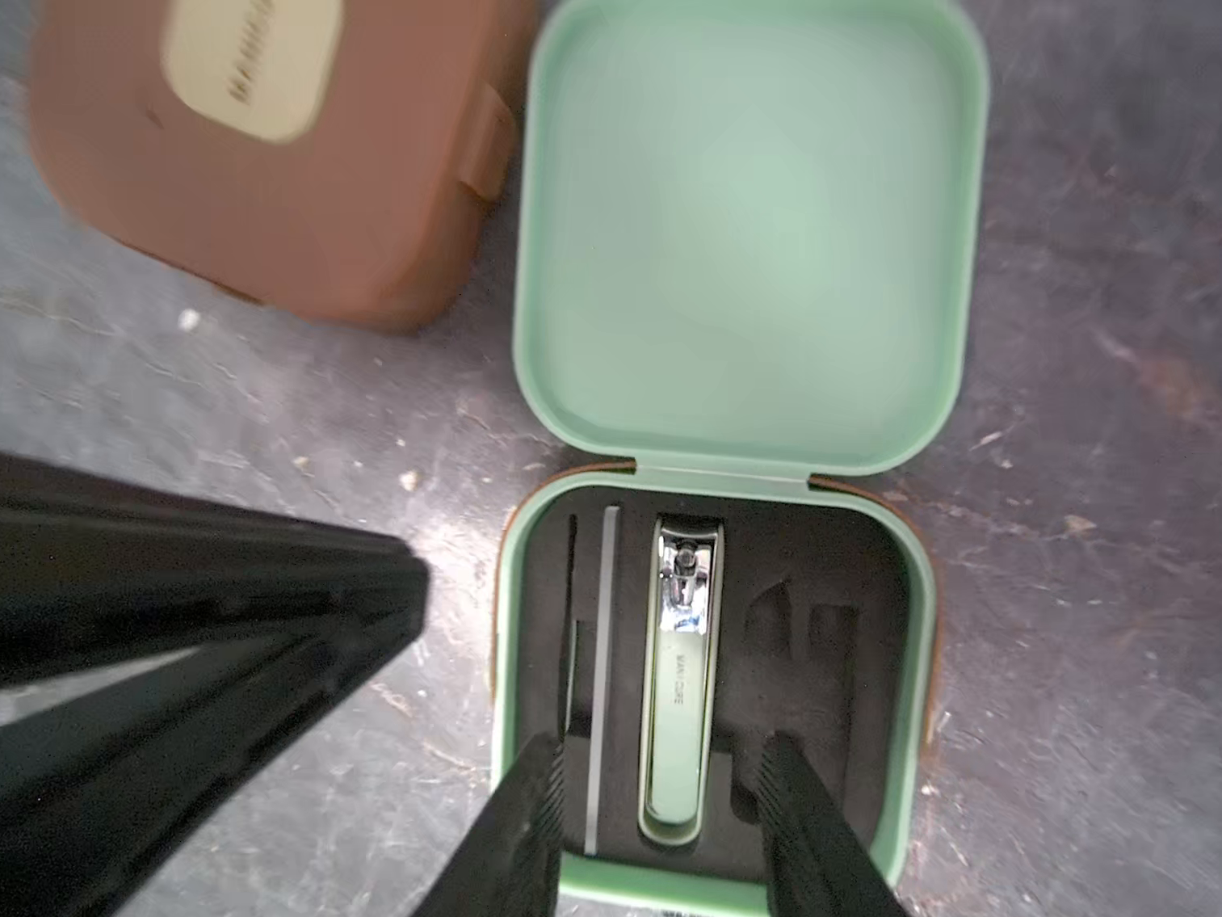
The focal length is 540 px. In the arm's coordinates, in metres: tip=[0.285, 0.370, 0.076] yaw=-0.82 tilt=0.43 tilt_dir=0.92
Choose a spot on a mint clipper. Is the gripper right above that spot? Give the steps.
Mint clipper: pixel (680, 671)
Going straight down, the gripper lands at: (681, 661)
Error right in the picture ≈ -0.001 m
Error up in the picture ≈ -0.002 m
Picture right, in the arm's axes = (cos(yaw), sin(yaw)) = (cos(-0.82), sin(-0.82)) = (0.682, -0.731)
Picture up, in the arm's axes = (-sin(yaw), cos(yaw)) = (0.731, 0.682)
Move = error right × picture right + error up × picture up = -0.001 × (0.682, -0.731) + (-0.002) × (0.731, 0.682) = (-0.002, -0.001) m
Target = tip + move = (0.285, 0.370) + (-0.002, -0.001) = (0.283, 0.369) m
Length of the move = √((-0.002)² + (-0.001)²) = 0.002 m
Lined up (within 0.02 m)? 0.002 < 0.02, so yes
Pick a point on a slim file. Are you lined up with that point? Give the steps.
Slim file: pixel (603, 671)
Going straight down, the gripper lands at: (681, 661)
Error right in the picture ≈ -0.021 m
Error up in the picture ≈ -0.002 m
Picture right, in the arm's axes = (cos(yaw), sin(yaw)) = (cos(-0.82), sin(-0.82)) = (0.682, -0.731)
Picture up, in the arm's axes = (-sin(yaw), cos(yaw)) = (0.731, 0.682)
Move = error right × picture right + error up × picture up = -0.021 × (0.682, -0.731) + (-0.002) × (0.731, 0.682) = (-0.016, 0.014) m
Target = tip + move = (0.285, 0.370) + (-0.016, 0.014) = (0.269, 0.384) m
Length of the move = √((-0.016)² + 0.014²) = 0.021 m
Lined up (within 0.02 m)? 0.021 ≥ 0.02, so no
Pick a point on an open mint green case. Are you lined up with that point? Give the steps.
Open mint green case: pixel (912, 671)
Going straight down, the gripper lands at: (681, 661)
Error right in the picture ≈ 0.060 m
Error up in the picture ≈ 0.001 m
Picture right, in the arm's axes = (cos(yaw), sin(yaw)) = (cos(-0.82), sin(-0.82)) = (0.682, -0.731)
Picture up, in the arm's axes = (-sin(yaw), cos(yaw)) = (0.731, 0.682)
Move = error right × picture right + error up × picture up = 0.060 × (0.682, -0.731) + 0.001 × (0.731, 0.682) = (0.042, -0.043) m
Target = tip + move = (0.285, 0.370) + (0.042, -0.043) = (0.327, 0.327) m
Length of the move = √(0.042² + (-0.043)²) = 0.060 m
Lined up (within 0.02 m)? 0.060 ≥ 0.02, so no
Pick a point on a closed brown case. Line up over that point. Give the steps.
Closed brown case: pixel (279, 153)
Going straight down, the gripper lands at: (681, 661)
Error right in the picture ≈ -0.093 m
Error up in the picture ≈ 0.117 m
Picture right, in the arm's axes = (cos(yaw), sin(yaw)) = (cos(-0.82), sin(-0.82)) = (0.682, -0.731)
Picture up, in the arm's axes = (-sin(yaw), cos(yaw)) = (0.731, 0.682)
Move = error right × picture right + error up × picture up = -0.093 × (0.682, -0.731) + 0.117 × (0.731, 0.682) = (0.022, 0.148) m
Target = tip + move = (0.285, 0.370) + (0.022, 0.148) = (0.307, 0.518) m
Length of the move = √(0.022² + 0.148²) = 0.150 m
Already lined up (within 0.02 m)? 0.150 ≥ 0.02, so no
